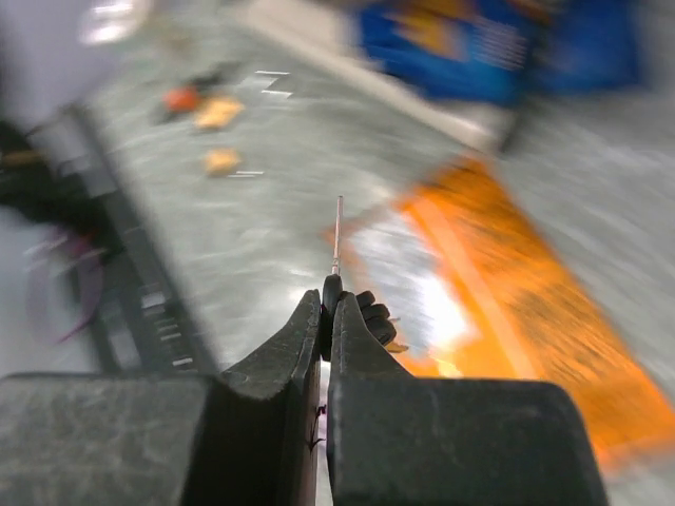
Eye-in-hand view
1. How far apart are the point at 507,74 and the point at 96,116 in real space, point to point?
roughly 70.4 centimeters
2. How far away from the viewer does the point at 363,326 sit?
roughly 10.8 centimeters
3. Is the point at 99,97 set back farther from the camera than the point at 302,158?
yes
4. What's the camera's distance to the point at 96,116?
roughly 73.9 centimeters
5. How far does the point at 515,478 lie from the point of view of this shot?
roughly 2.9 centimeters
